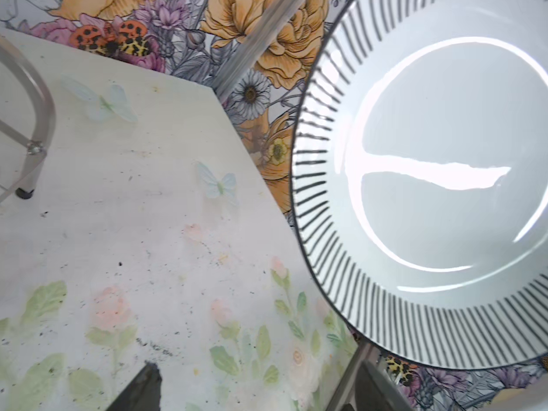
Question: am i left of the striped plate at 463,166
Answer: Yes

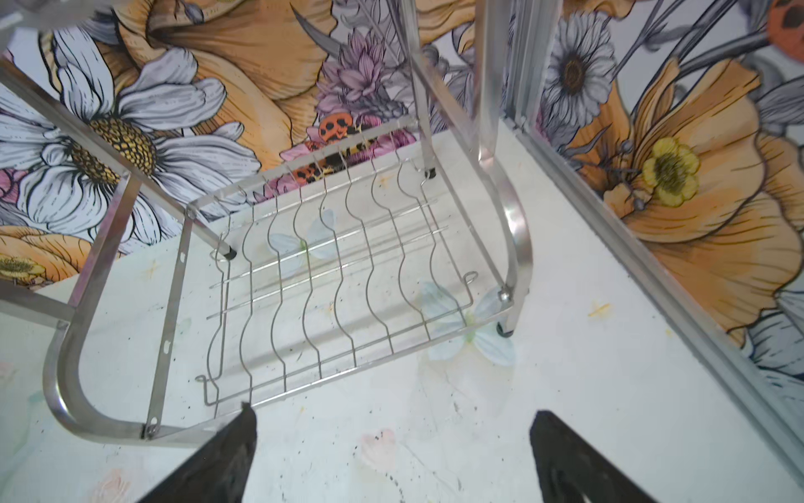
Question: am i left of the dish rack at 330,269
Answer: No

